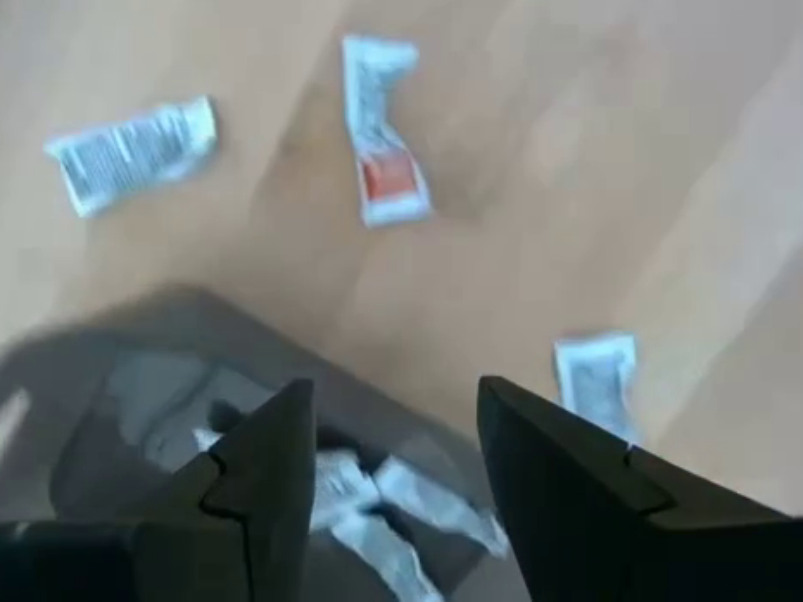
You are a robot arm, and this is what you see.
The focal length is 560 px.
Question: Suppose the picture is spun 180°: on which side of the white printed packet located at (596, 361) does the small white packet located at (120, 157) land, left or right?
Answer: right

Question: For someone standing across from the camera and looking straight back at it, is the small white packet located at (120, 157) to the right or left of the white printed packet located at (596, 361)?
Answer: right

